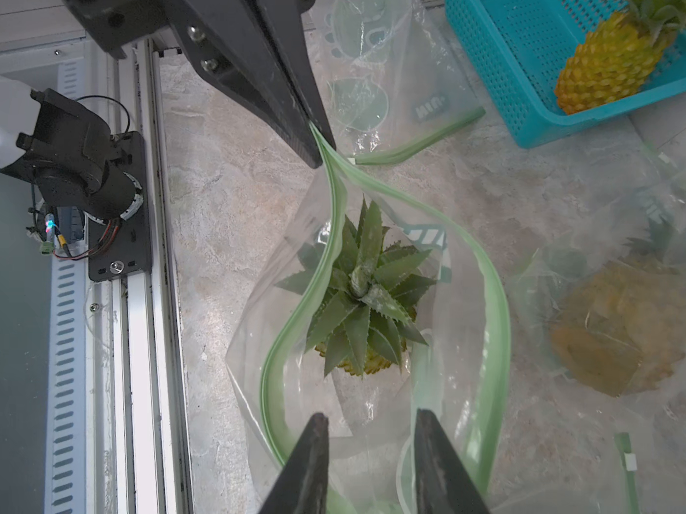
- fingertips → the pineapple near (362, 293): 0.105 metres
